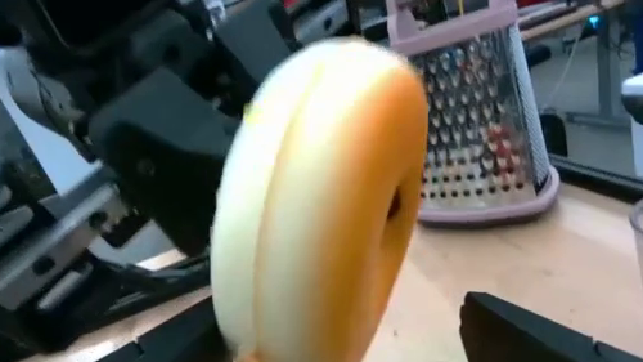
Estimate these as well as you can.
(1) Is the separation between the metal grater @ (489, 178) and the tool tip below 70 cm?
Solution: yes
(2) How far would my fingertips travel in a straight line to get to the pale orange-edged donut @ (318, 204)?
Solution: 43 mm
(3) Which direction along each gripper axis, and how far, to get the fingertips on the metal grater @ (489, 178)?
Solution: 176 mm to the right, 40 mm down, 320 mm forward
